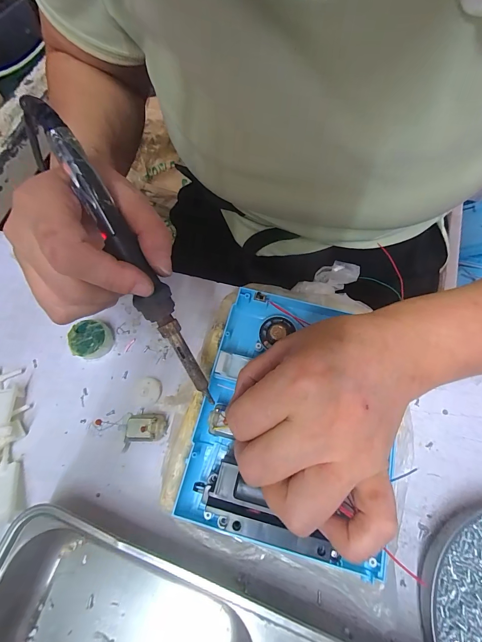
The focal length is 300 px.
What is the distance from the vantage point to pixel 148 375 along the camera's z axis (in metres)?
0.27

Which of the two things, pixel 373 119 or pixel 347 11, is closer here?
pixel 347 11

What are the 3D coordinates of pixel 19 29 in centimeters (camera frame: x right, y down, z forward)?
(-29.9, -39.6, 40.9)

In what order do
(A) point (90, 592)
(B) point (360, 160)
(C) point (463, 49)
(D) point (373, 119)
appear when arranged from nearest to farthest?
(C) point (463, 49) → (D) point (373, 119) → (B) point (360, 160) → (A) point (90, 592)

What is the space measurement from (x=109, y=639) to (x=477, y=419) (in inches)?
12.10

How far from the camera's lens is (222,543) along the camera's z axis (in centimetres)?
20.2

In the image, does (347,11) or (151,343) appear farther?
(151,343)

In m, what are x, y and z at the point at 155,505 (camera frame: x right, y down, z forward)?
(-0.064, 0.139, 0.237)

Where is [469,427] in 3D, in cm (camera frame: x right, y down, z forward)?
(18.6, 8.5, 24.1)

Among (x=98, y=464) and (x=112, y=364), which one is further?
(x=112, y=364)

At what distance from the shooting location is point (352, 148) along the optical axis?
0.597ft

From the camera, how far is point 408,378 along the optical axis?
0.17 metres

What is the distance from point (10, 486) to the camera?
9.21 inches

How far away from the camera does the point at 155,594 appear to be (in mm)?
214

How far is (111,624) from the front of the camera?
0.21 meters

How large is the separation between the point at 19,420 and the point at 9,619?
124 mm

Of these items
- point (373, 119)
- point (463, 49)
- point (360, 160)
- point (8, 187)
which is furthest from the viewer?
point (8, 187)

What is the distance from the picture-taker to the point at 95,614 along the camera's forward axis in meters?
0.21

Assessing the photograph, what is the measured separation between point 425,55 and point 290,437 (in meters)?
0.20

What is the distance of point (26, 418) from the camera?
258 millimetres

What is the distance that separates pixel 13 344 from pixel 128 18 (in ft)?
0.90

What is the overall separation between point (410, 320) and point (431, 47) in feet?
0.45

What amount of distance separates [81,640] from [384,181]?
0.36 m
